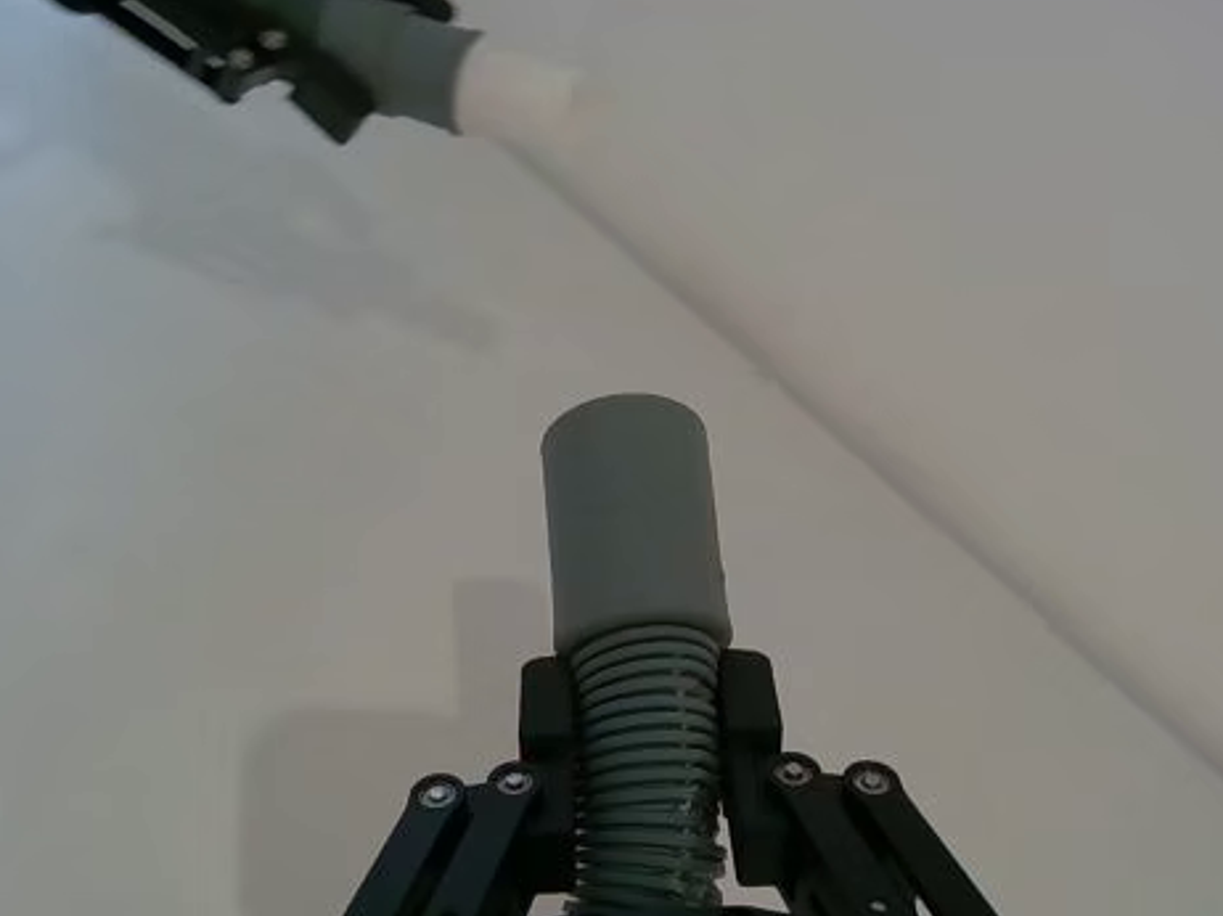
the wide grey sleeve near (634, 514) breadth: 3 centimetres.
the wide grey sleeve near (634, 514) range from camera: 17 centimetres.
